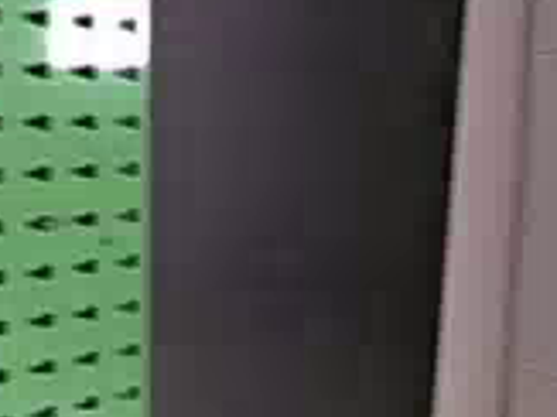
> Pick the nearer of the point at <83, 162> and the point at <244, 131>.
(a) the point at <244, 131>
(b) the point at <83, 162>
b
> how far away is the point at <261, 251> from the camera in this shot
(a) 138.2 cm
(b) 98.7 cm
b
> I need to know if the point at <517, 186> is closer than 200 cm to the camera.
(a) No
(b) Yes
b
